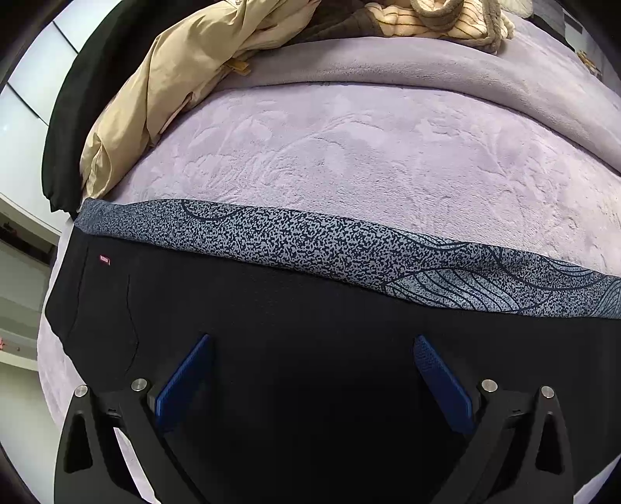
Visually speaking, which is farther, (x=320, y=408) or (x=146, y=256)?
(x=146, y=256)

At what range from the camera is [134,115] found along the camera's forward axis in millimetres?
179

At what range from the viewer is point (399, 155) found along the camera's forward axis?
14.4cm

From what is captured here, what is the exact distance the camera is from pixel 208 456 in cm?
9.2

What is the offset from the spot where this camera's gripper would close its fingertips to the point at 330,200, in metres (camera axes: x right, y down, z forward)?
(0.012, -0.073, 0.013)

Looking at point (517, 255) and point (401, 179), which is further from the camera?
point (401, 179)

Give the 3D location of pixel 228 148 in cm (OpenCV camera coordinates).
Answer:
(-7.2, -10.0, 18.3)

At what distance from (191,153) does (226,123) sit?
4.5cm

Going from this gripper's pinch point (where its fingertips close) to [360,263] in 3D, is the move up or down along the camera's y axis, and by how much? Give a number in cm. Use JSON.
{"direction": "up", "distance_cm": 3.5}

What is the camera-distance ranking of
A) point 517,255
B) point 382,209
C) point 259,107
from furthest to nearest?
point 259,107 → point 382,209 → point 517,255

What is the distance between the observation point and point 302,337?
4.45 inches

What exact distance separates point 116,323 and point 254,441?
0.445ft

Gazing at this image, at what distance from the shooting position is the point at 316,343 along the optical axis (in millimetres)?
111

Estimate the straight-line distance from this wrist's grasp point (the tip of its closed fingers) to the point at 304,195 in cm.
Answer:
8.0

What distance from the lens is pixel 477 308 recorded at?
0.10 meters

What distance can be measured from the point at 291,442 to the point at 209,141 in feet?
0.80

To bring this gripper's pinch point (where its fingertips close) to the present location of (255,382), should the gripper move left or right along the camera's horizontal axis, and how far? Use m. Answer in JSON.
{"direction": "left", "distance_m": 0.028}

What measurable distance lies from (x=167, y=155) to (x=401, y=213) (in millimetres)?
239

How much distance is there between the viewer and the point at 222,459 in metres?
0.09

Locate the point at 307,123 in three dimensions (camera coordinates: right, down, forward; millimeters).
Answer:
(-3, -115, 175)

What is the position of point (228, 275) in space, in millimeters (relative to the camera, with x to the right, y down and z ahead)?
(-47, 7, 132)

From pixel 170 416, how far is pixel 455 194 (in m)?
0.18

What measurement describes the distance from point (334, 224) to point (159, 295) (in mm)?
121

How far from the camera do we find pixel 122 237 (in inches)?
6.41

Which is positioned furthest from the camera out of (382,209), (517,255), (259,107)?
(259,107)

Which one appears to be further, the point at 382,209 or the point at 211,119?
the point at 211,119

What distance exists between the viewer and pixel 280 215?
0.12m
